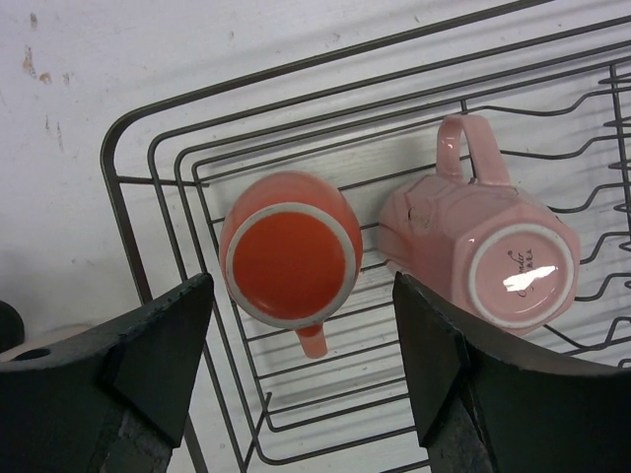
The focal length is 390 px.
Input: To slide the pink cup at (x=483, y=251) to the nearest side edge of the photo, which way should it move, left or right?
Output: Right
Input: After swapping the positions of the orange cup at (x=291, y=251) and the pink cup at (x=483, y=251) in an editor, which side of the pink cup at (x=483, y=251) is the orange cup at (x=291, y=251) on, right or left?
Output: Right
